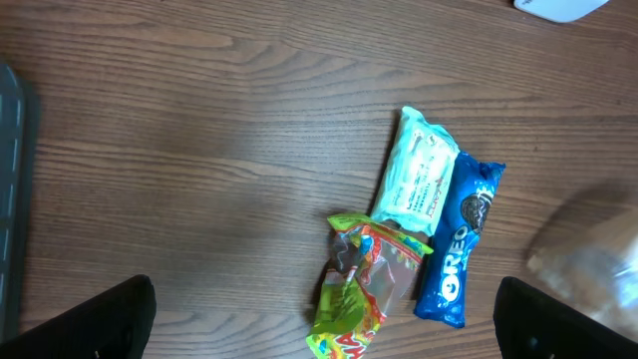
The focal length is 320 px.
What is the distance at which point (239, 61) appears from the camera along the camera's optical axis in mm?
328

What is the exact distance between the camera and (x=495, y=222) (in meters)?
0.397

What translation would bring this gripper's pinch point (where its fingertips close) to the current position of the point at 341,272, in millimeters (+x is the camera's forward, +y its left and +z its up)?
(227, -22, -58)

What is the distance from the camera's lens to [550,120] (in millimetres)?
403

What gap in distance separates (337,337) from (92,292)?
0.244 meters

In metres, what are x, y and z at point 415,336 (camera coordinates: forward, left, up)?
(0.386, -0.114, -0.187)

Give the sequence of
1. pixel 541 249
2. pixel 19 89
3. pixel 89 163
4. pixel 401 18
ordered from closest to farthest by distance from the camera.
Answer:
pixel 19 89 < pixel 89 163 < pixel 401 18 < pixel 541 249

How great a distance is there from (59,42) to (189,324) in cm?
29.9

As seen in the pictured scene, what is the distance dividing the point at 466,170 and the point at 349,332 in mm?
205

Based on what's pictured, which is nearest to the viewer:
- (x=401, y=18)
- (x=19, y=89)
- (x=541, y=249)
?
(x=19, y=89)

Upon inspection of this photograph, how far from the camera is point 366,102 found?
1.167 feet

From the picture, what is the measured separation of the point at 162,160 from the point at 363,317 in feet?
0.803

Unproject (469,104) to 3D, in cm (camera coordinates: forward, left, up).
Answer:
(38.0, -17.5, 9.0)

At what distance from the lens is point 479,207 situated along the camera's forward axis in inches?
13.53

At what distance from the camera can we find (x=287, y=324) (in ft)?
1.161

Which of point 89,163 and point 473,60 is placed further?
point 473,60

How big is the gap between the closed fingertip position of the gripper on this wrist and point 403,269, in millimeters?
243

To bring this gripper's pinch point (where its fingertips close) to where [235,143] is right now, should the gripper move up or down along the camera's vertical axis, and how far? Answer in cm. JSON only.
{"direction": "up", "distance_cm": 7.2}

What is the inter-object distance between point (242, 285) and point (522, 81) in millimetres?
407

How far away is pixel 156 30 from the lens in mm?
311

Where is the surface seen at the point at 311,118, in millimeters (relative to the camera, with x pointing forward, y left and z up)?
(345, 9, 66)

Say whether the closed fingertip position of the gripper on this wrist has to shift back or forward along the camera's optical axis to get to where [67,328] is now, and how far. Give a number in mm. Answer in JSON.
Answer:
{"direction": "back", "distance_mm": 29}

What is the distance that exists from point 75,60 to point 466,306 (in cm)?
49.8

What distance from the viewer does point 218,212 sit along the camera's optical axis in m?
0.333

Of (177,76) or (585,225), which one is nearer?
(177,76)

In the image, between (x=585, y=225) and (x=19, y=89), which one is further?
(x=585, y=225)

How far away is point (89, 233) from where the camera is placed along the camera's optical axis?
1.019ft
